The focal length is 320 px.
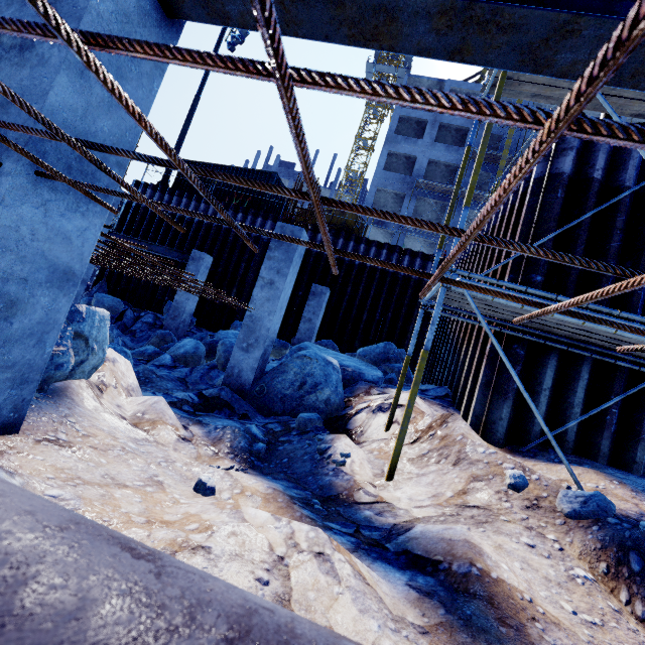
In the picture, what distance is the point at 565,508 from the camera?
299cm

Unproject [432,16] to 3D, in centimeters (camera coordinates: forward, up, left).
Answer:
(176, 167, -60)

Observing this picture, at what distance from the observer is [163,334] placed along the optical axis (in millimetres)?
11031

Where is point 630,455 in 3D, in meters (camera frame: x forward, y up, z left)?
(5.04, -2.07, -4.81)

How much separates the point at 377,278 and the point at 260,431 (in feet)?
33.5

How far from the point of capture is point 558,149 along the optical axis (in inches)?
234

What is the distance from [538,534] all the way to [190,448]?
146 inches

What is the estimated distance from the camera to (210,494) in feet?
8.81

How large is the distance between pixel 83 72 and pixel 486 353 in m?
6.24

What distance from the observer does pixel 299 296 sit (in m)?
14.3

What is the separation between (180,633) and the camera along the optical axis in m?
0.36

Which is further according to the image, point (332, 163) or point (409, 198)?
point (332, 163)

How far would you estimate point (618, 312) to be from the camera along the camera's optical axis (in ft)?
12.5

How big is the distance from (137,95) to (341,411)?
18.1ft

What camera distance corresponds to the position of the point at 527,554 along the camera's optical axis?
2.53 metres

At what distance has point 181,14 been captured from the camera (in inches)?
87.7

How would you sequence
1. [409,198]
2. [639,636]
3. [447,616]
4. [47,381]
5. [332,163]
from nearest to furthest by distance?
[447,616], [639,636], [47,381], [409,198], [332,163]

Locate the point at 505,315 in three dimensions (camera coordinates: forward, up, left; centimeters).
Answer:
(504, 10, -286)

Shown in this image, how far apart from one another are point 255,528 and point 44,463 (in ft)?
4.37

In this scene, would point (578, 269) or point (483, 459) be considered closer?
point (483, 459)

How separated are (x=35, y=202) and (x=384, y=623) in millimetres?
2908

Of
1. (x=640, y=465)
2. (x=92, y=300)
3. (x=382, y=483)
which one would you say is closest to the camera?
(x=382, y=483)

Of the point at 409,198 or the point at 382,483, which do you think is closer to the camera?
the point at 382,483
